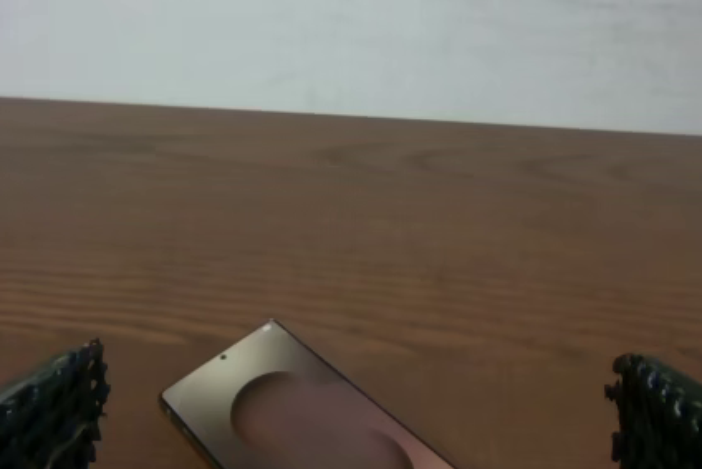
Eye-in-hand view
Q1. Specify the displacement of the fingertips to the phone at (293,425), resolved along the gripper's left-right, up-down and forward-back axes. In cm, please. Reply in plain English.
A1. The displacement from the fingertips to the phone at (293,425) in the end-effector frame is 3.8 centimeters left, 14.7 centimeters down and 11.7 centimeters forward.

